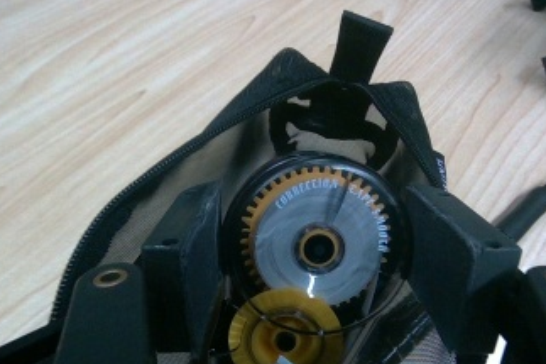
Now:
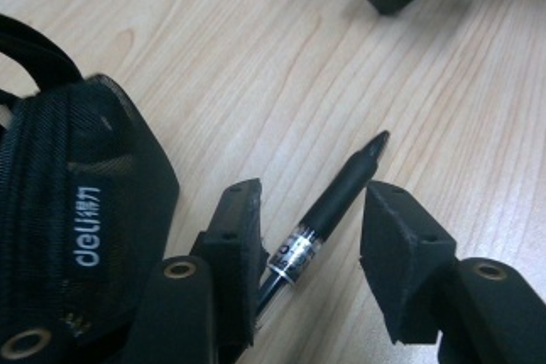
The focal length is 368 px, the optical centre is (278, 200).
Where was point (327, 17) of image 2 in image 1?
[505, 76]
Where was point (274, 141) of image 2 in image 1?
[464, 163]
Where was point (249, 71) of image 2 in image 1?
[442, 103]
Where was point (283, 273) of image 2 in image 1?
hidden
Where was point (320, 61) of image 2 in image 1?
[500, 110]
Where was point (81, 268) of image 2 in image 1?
moved
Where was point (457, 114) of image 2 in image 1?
out of view
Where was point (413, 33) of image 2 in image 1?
out of view
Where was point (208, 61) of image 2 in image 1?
hidden
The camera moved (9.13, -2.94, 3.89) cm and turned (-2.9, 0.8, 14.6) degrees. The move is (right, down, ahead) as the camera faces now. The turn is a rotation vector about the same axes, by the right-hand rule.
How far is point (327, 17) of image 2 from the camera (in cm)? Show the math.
In image 1: (505, 76)
Lens distortion: small
Corrected for the turn = (505, 76) rotated by (2.9, -0.8, -14.6) degrees = (462, 2)
Parallax in x = 462 - 327 = 135 px
Pixels from centre = 462 - 278 = 184 px
Depth = (focal length × move right - pixels from centre × move ahead) / parallax = (368 × 9.13 - 184 × 3.89) / 135 = (3359.84 - 715.76) / 135 = 2644.08 / 135 = 19.6 cm
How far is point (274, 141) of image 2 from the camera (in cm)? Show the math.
In image 1: (464, 163)
Lens distortion: small
Corrected for the turn = (464, 163) rotated by (2.9, -0.8, -14.6) degrees = (442, 99)
Parallax in x = 442 - 274 = 168 px
Pixels from centre = 442 - 278 = 164 px
Depth = (focal length × move right - pixels from centre × move ahead) / parallax = (368 × 9.13 - 164 × 3.89) / 168 = (3359.84 - 637.96) / 168 = 2721.88 / 168 = 16.2 cm
